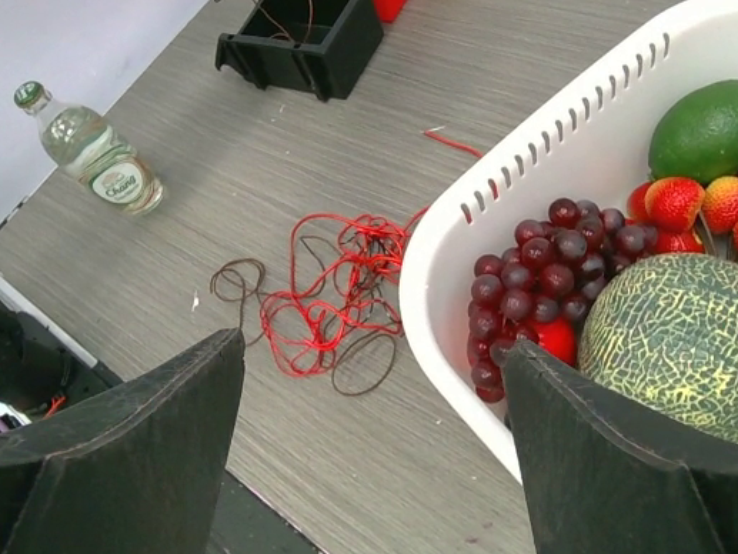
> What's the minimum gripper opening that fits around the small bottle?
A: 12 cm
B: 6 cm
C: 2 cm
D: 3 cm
B
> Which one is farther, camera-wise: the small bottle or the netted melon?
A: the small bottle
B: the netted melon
A
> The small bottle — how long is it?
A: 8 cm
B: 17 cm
B
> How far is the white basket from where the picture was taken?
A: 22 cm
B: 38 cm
B
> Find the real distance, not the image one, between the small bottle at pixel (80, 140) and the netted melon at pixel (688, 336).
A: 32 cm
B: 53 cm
B
